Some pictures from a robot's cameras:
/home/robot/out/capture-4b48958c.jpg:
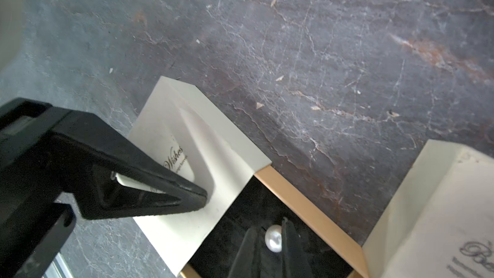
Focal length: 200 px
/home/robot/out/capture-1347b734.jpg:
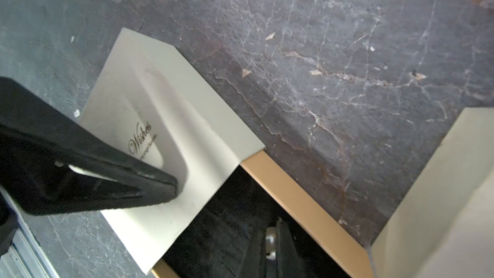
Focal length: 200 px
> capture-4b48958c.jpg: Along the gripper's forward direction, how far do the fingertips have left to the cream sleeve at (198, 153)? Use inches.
1.9 inches
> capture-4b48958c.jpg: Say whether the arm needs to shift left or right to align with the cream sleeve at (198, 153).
Left
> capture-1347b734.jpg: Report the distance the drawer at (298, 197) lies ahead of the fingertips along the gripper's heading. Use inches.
0.6 inches
